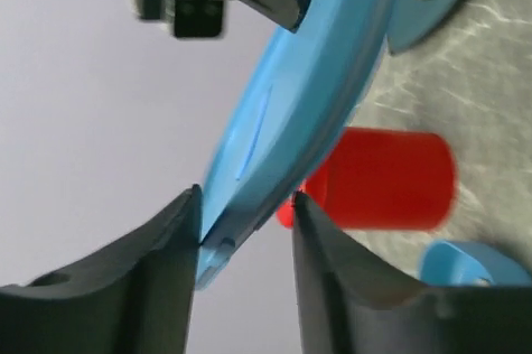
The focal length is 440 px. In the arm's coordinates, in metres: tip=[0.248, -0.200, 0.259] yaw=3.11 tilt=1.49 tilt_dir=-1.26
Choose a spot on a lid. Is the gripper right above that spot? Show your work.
Lid: pixel (315, 71)
Where the gripper would land: right of the picture
Error right in the picture ≈ 0.067 m (as if seen from straight overhead; perspective puts the point's pixel left of the landing spot)
Error up in the picture ≈ 0.012 m
Picture right, in the arm's axes = (cos(yaw), sin(yaw)) = (cos(3.11), sin(3.11)) = (-1.000, 0.032)
Picture up, in the arm's axes = (-sin(yaw), cos(yaw)) = (-0.032, -1.000)
Move = error right × picture right + error up × picture up = 0.067 × (-1.000, 0.032) + 0.012 × (-0.032, -1.000) = (-0.067, -0.010) m
New position = tip + move = (0.248, -0.200) + (-0.067, -0.010) = (0.181, -0.210) m
Distance to move = √((-0.067)² + (-0.010)²) = 0.068 m
Lined up (within 0.02 m)? 0.068 ≥ 0.02, so no
